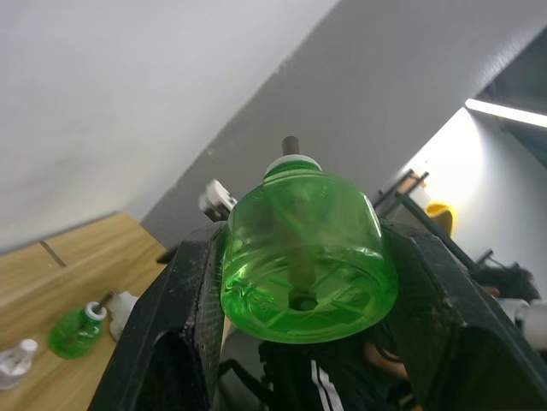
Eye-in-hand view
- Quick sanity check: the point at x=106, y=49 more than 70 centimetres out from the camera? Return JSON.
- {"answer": false}
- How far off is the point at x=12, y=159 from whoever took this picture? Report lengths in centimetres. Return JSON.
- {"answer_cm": 27.9}
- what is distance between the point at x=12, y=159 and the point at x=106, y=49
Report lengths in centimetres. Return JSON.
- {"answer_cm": 12.2}
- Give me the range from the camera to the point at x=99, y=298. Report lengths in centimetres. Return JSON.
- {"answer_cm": 41.8}
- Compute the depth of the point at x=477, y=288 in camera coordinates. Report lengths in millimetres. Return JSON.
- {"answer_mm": 63}
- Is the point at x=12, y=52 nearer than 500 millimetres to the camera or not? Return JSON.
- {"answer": true}
